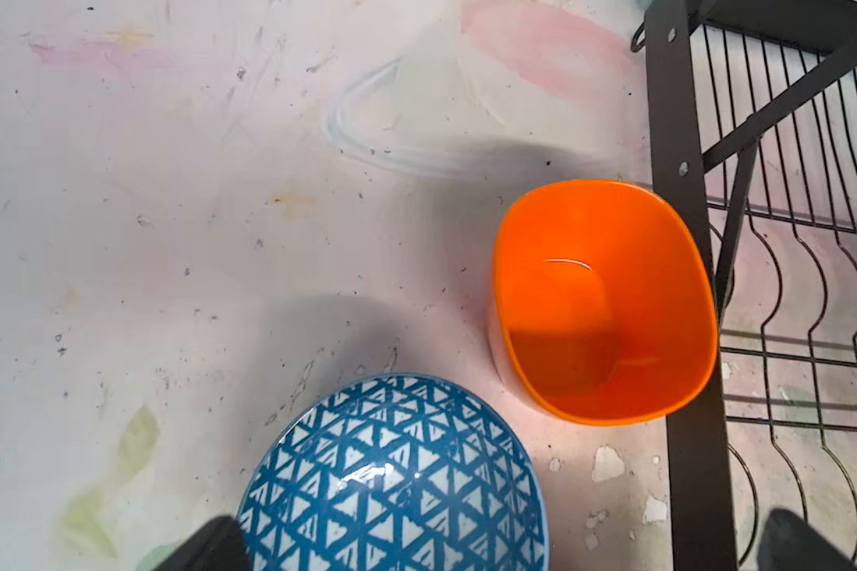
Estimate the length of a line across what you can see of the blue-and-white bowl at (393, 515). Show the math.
Real size ≈ 11.6 cm
Opposite edges: (236, 514), (545, 514)
Apparent size = 545 - 236 = 309 px
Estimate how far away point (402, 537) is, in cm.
23.8
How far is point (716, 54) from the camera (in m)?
0.428
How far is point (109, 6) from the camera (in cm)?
31.5
